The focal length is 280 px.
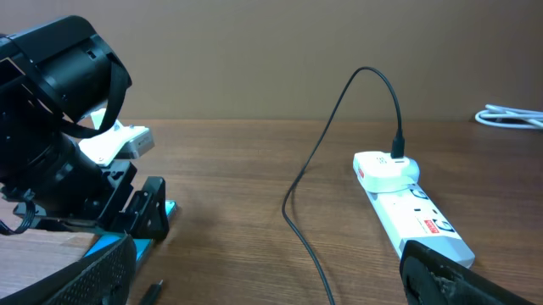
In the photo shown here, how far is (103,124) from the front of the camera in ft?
0.719

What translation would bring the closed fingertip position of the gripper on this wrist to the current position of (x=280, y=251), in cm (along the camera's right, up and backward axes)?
(1.3, -7.5, -20.9)

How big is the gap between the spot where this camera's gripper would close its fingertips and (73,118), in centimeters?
19.2

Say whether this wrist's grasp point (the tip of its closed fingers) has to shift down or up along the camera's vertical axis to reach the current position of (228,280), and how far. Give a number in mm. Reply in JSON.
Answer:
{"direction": "down", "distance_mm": 94}

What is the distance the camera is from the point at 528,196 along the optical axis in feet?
1.175

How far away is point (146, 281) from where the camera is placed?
0.278 m

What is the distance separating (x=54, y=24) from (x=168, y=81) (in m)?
0.444

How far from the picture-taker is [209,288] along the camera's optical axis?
269 mm

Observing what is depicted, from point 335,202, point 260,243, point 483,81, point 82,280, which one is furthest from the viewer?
point 483,81

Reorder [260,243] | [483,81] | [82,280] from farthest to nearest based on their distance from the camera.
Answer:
[483,81], [260,243], [82,280]

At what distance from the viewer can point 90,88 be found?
0.207 m

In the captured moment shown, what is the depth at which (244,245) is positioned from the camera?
313 millimetres

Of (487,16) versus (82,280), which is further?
(487,16)

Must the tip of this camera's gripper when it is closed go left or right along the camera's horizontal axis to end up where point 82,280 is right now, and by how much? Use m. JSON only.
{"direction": "left", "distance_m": 0.046}

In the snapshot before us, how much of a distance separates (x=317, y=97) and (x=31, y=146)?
498 mm

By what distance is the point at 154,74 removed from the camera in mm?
622

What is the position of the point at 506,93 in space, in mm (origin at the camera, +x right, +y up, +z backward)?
(468, 114, -535)

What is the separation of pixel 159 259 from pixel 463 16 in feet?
2.021

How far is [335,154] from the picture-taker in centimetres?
48.0

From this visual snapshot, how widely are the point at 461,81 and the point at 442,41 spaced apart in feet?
0.301

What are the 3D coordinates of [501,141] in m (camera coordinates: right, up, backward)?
(0.415, 0.017, -0.485)

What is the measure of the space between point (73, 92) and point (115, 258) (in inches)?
6.57

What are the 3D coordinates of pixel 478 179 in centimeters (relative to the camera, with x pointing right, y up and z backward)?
(30.4, -4.0, -39.5)

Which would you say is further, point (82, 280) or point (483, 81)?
point (483, 81)

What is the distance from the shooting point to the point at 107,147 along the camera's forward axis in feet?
0.885

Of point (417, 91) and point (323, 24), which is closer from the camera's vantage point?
point (323, 24)

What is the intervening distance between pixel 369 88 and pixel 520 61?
0.268 metres
